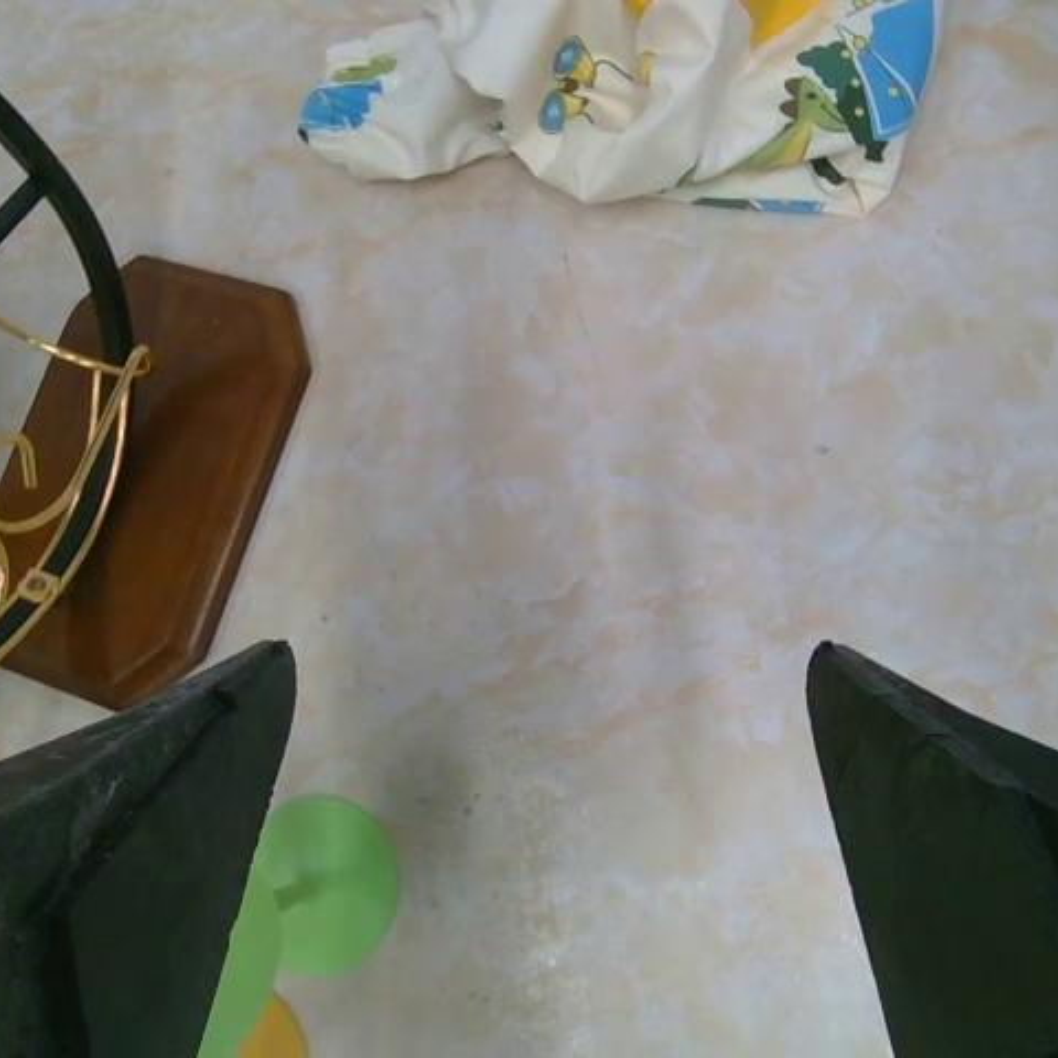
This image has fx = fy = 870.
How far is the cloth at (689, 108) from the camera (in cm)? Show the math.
True size ≈ 28.1 cm
Edge pixels: (305, 108), (915, 108)
Apparent size = 915 − 305 = 610 px
Distance = focal length × true size ÷ apparent size = 870 × 28.1 ÷ 610 = 40.1 cm
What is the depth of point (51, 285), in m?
0.46
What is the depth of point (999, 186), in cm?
38.7
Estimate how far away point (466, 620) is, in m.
0.39
